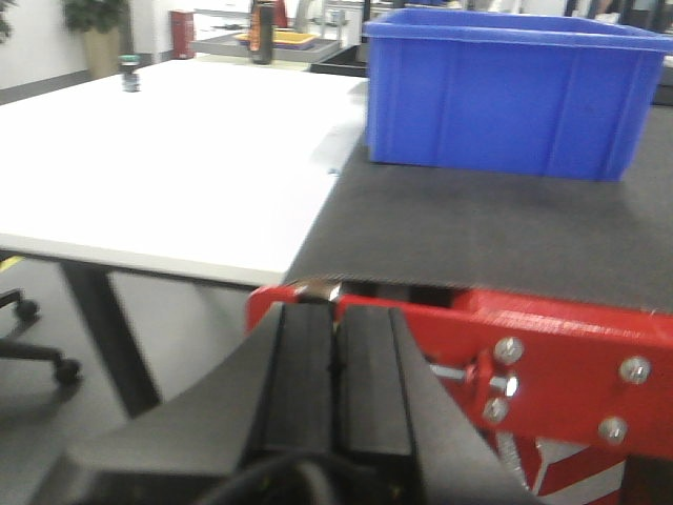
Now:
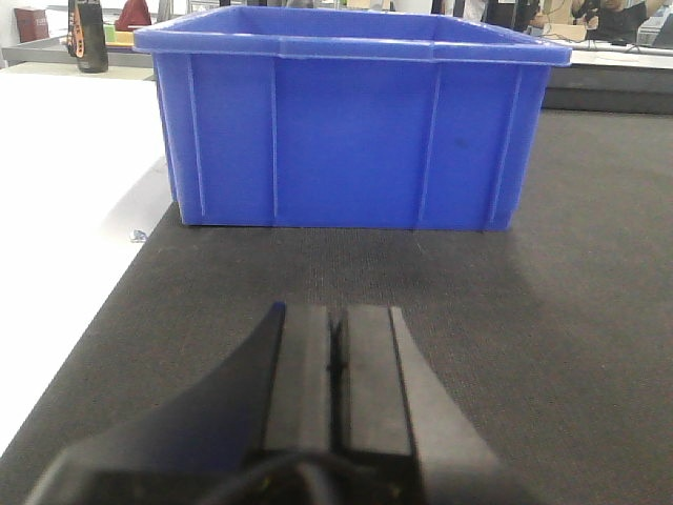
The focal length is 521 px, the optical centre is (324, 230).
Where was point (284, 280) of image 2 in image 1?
[450, 194]
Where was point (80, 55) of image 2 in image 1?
[255, 49]
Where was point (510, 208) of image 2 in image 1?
[624, 164]
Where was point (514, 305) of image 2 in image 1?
[620, 221]
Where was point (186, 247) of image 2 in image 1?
[378, 173]
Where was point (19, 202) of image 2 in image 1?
[248, 145]
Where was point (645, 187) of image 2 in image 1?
out of view
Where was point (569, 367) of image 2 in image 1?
[656, 252]
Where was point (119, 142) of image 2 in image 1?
[301, 113]
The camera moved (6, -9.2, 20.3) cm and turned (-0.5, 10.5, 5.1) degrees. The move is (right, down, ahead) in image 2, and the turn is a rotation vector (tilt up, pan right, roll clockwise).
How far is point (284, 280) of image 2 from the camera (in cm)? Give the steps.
Same point in image 1: (450, 194)
Lens distortion: small
Without the rotation = (450, 194) rotated by (0.5, -10.5, -5.1) degrees = (349, 184)
Disparity in y = 184 − 280 = -96 px
Pixels from centre = 184 − 230 = -46 px
Depth = (focal length × move down − pixels from centre × move ahead) / disparity = (521 × (-9.2) − (-46) × 20.3) / (-96) = (-4793.2 − (-933.8)) / (-96) = -3859.4 / (-96) = 40.2 cm
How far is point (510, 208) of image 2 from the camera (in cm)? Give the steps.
Same point in image 1: (624, 164)
Lens distortion: small
Without the rotation = (624, 164) rotated by (0.5, -10.5, -5.1) degrees = (502, 145)
Disparity in y = 145 − 208 = -63 px
Pixels from centre = 145 − 230 = -85 px
Depth = (focal length × move down − pixels from centre × move ahead) / disparity = (521 × (-9.2) − (-85) × 20.3) / (-63) = (-4793.2 − (-1725.5)) / (-63) = -3067.7 / (-63) = 48.7 cm
